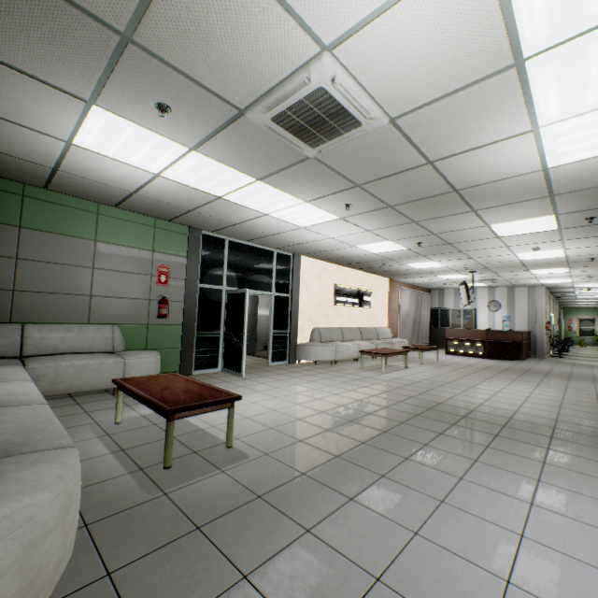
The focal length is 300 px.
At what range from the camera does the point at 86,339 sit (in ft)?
16.5

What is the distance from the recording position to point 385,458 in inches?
118

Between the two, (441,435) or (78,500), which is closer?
(78,500)

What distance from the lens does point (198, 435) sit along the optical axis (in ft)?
11.0

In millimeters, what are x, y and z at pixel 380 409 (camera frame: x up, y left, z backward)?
(-1721, -1271, -4648)

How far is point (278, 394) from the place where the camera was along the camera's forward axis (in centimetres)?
529

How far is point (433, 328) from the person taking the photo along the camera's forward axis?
53.7 feet

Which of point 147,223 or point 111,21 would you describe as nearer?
point 111,21

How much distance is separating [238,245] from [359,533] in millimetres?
6724

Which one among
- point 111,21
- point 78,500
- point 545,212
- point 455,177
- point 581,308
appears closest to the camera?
point 78,500

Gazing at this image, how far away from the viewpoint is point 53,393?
4227 millimetres

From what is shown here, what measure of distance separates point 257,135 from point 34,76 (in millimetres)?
1911

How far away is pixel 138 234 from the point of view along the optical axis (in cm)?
592

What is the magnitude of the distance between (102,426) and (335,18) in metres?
4.47

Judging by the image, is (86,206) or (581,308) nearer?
(86,206)

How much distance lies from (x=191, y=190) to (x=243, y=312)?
2.92 metres

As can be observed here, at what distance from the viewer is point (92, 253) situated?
17.5 feet

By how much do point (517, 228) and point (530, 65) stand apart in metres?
4.48

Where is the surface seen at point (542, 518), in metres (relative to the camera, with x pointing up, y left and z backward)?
(-1.59, -1.76, -2.17)

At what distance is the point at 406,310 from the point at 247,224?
1050cm

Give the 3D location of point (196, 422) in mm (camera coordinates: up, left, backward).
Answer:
(-1560, 1289, -3768)

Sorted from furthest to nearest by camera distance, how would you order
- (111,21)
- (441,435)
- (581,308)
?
(581,308) > (441,435) > (111,21)

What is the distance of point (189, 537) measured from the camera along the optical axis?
1835 mm
